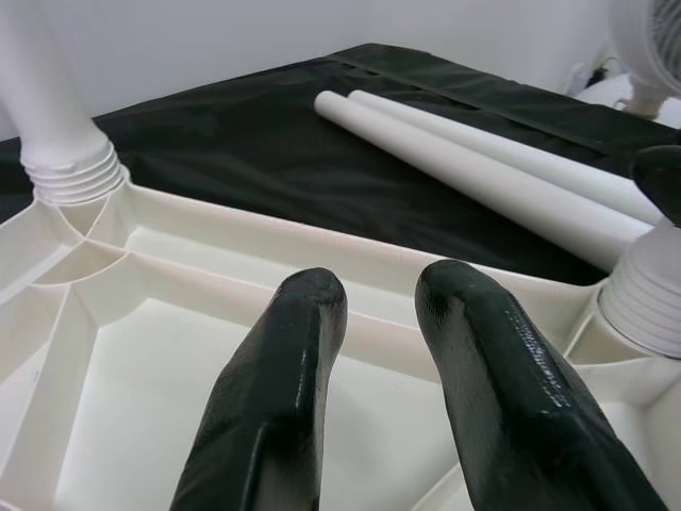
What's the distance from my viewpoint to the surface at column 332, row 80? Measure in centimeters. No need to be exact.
61 centimeters
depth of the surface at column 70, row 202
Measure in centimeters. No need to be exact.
25 centimeters
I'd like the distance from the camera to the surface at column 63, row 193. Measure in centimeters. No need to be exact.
25 centimeters
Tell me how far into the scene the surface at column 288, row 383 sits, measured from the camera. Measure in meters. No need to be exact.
0.06 meters
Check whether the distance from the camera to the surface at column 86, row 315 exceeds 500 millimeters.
No
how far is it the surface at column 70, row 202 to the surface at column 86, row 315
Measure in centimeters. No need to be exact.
8 centimeters
